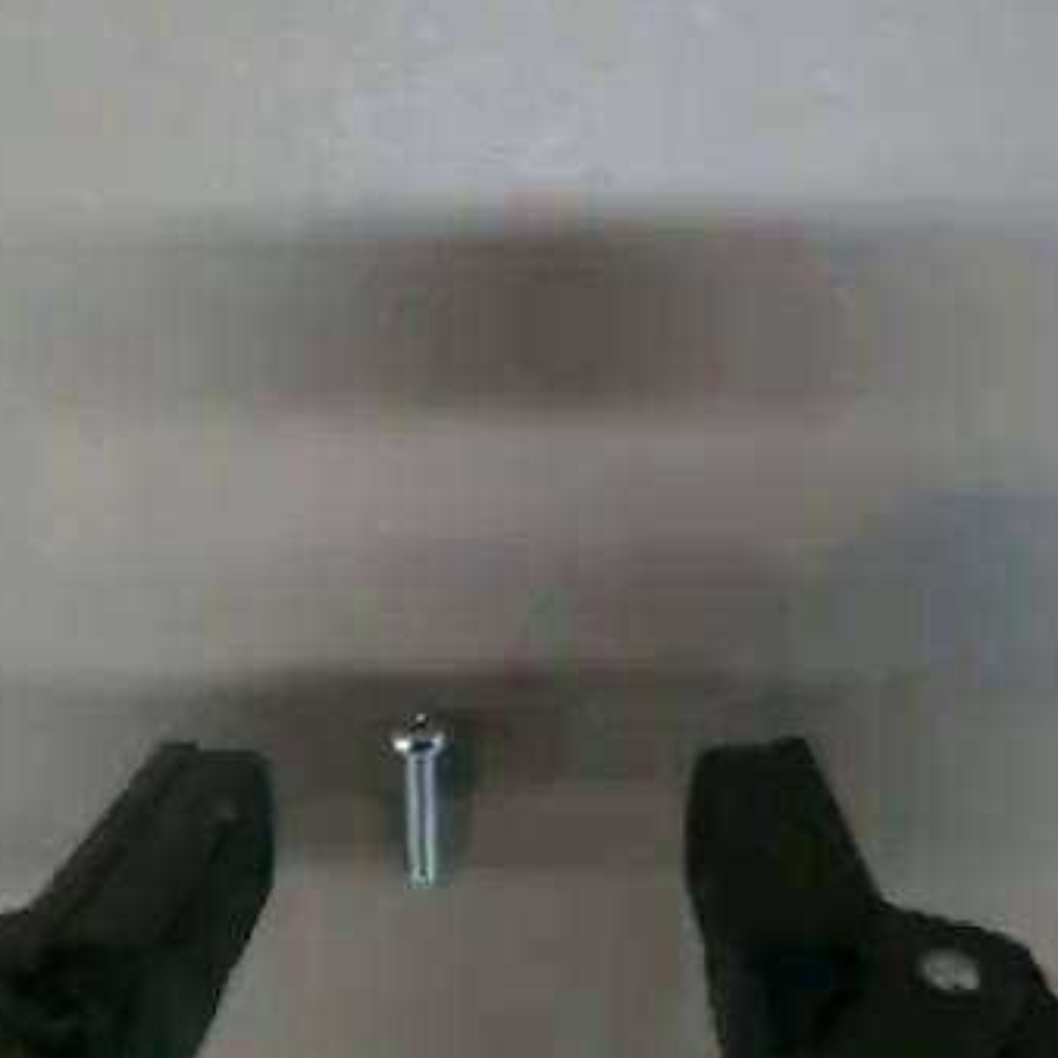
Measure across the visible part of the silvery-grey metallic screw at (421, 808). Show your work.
Physical span: about 2.9 cm
Edge pixels: (421, 715), (421, 884)
Span in the image = 884 - 715 = 169 px
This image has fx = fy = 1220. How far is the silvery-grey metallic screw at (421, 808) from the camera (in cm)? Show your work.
Distance = focal length * physical span / span in the image = 1220 * 2.9 / 169 = 20.9 cm
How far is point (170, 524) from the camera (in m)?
0.190
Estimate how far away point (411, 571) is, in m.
0.190
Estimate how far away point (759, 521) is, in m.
0.188
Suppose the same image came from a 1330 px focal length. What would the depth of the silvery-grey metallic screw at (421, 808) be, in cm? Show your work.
Distance = focal length * physical span / span in the image = 1330 * 2.9 / 169 = 22.8 cm
